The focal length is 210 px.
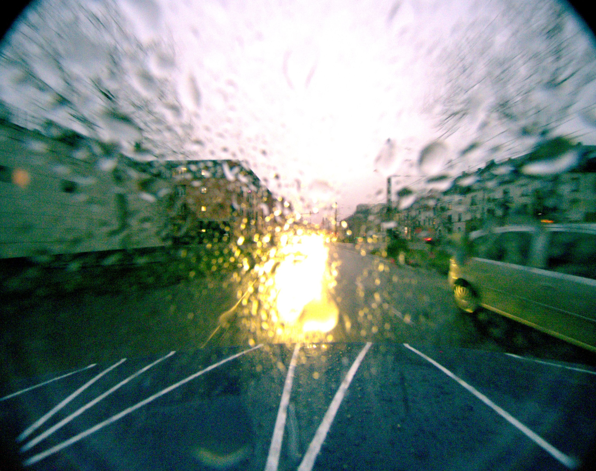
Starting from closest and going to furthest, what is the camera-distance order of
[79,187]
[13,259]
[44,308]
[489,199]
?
[44,308] < [13,259] < [79,187] < [489,199]

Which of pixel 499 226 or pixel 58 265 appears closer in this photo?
pixel 58 265

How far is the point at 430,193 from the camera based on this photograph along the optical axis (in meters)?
72.9

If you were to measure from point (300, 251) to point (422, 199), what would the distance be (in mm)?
74524

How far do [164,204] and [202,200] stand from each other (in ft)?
64.8

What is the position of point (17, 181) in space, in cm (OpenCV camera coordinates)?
(-1153, -232, 857)

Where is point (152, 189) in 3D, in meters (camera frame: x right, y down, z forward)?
(-11.13, -3.62, 15.85)

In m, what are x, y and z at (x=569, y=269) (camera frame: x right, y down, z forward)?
(3.06, 0.36, 2.36)

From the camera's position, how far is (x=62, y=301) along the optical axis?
4781 millimetres

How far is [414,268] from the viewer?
371 inches

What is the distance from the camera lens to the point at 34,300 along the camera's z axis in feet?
15.5

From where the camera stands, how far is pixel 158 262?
11111 millimetres

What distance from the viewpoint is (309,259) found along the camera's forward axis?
14.4 meters

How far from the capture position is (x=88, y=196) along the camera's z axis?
37.1ft

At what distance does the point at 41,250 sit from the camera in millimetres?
9332

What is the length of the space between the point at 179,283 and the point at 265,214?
51.5 meters

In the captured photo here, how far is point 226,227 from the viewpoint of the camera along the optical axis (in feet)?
119

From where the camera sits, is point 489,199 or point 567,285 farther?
point 489,199

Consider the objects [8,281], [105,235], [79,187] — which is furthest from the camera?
[105,235]

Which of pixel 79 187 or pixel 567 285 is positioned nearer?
pixel 567 285

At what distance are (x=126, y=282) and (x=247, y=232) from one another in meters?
35.0

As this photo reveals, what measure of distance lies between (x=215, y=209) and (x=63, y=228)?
26.2m

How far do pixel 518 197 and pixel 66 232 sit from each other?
59030 mm
